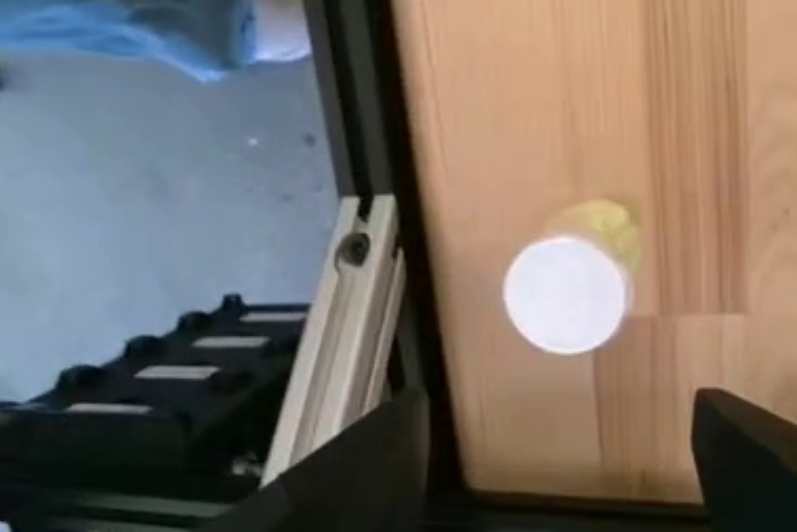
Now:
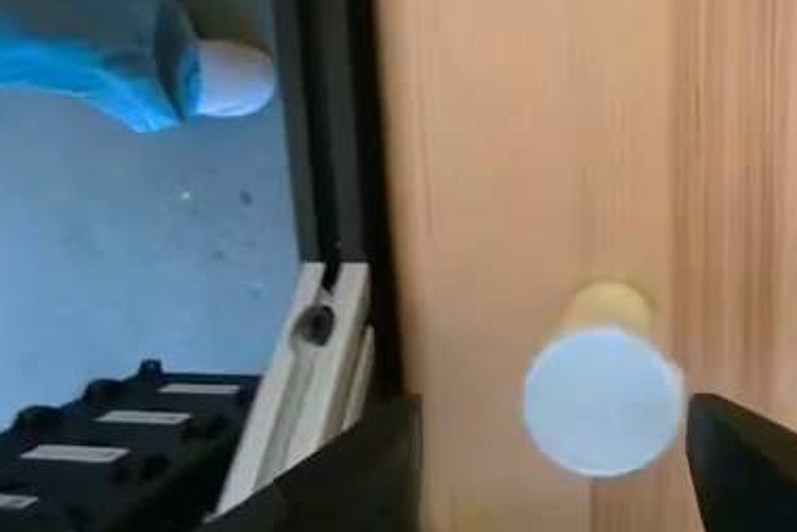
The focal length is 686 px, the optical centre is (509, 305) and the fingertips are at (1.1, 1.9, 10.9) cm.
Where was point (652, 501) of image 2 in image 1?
[646, 387]
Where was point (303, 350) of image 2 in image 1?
[345, 270]
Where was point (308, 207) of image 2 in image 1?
[341, 146]
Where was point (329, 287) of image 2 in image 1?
[364, 216]
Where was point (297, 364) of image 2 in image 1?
[340, 283]
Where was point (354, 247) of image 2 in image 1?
[382, 180]
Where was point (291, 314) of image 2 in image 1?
[333, 242]
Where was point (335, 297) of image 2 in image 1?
[369, 225]
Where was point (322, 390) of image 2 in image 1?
[360, 305]
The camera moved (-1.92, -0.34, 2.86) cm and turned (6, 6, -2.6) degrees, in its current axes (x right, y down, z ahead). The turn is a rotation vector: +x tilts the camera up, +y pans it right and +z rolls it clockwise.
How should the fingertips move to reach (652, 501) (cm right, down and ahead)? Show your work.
Match in image 1: (646, 387)
Lens distortion: small
Corrected for the turn = (646, 387) rotated by (-6, -6, 2.6) degrees = (569, 464)
Parallax in x = 569 - 652 = -83 px
Pixels from centre = 569 - 509 = 60 px
Depth = (focal length * move right - pixels from centre * move ahead) / parallax = (686 * (-1.92) - 60 * 2.86) / (-83) = (-1317.12 - 171.6) / (-83) = -1488.72 / (-83) = 17.9 cm
Right of the camera = (x - centre x) * depth / focal length = (652 - 509) * 17.9 / 686 = 3.7 cm
Down from the camera = (y - centre y) * depth / focal length = (501 - 305) * 17.9 / 686 = 5.1 cm
From the fingertips = (right, down, depth) - fingertips = (3.7, 5.1, 17.9) - (1.1, 1.9, 10.9) = (2.6, 3.2, 7.0) cm
Between the fingers? no
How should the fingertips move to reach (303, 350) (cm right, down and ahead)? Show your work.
Match in image 1: (345, 270)
Lens distortion: small
Corrected for the turn = (345, 270) rotated by (-6, -6, 2.6) degrees = (267, 333)
Parallax in x = 267 - 303 = -36 px
Pixels from centre = 267 - 509 = -242 px
Depth = (focal length * move right - pixels from centre * move ahead) / parallax = (686 * (-1.92) - (-242) * 2.86) / (-36) = (-1317.12 - (-692.12)) / (-36) = -625 / (-36) = 17.4 cm
Right of the camera = (x - centre x) * depth / focal length = (303 - 509) * 17.4 / 686 = -5.2 cm
Down from the camera = (y - centre y) * depth / focal length = (350 - 305) * 17.4 / 686 = 1.1 cm
From the fingertips = (right, down, depth) - fingertips = (-5.2, 1.1, 17.4) - (1.1, 1.9, 10.9) = (-6.3, -0.8, 6.5) cm
Between the fingers? no
